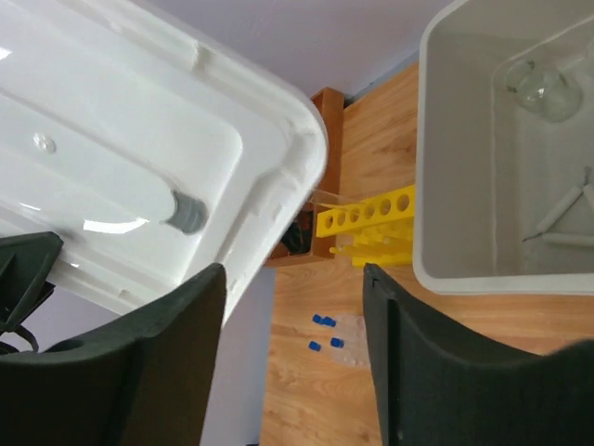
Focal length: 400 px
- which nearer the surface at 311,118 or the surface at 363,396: surface at 311,118
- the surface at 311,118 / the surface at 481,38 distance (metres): 0.34
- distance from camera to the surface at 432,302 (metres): 0.52
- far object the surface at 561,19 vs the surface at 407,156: surface at 407,156
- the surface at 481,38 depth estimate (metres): 0.42
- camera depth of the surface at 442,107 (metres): 0.41
